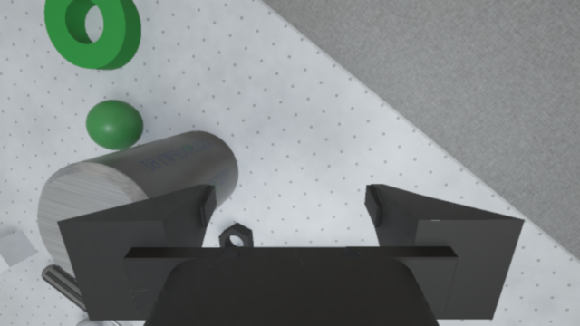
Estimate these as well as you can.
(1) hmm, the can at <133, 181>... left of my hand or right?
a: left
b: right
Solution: a
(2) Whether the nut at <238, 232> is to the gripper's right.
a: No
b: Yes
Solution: a
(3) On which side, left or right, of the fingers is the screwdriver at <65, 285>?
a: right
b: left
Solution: b
